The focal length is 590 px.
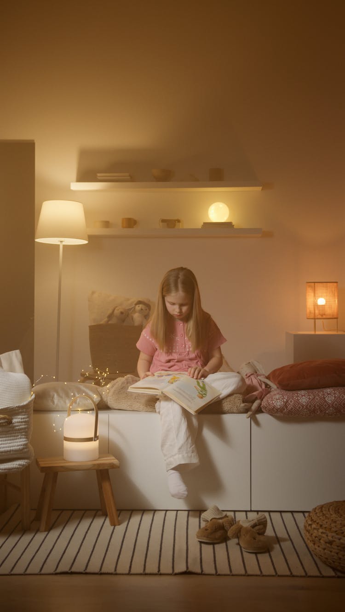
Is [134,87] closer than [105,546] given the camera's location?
No

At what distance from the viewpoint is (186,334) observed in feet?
8.19

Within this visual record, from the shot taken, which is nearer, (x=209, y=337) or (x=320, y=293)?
(x=209, y=337)

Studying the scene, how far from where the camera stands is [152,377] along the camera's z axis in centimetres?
229

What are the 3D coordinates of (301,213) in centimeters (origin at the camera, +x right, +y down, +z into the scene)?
(83, -59, 378)

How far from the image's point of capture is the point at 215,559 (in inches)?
67.3

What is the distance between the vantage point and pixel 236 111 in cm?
379

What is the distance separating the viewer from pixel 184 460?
200 centimetres

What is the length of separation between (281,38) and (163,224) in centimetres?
141

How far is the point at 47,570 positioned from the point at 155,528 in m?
0.44

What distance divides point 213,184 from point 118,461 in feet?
7.09

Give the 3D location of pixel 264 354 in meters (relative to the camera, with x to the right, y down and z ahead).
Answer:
(0.59, 0.31, 3.80)

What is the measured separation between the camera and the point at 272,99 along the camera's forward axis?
12.4 feet

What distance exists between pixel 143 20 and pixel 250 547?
3297 millimetres

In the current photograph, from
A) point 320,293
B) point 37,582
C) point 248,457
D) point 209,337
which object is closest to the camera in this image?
point 37,582

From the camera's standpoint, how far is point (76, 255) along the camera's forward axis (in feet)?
12.6

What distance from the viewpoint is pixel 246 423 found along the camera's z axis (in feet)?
6.99

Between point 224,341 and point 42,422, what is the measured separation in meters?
0.83

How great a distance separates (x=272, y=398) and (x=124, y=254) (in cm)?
198

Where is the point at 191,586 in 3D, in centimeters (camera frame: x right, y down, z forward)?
(5, 74, 155)

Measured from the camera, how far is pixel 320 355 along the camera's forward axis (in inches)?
135

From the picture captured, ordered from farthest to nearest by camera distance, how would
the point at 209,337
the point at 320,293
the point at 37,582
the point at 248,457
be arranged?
the point at 320,293, the point at 209,337, the point at 248,457, the point at 37,582

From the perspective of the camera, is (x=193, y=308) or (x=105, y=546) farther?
(x=193, y=308)
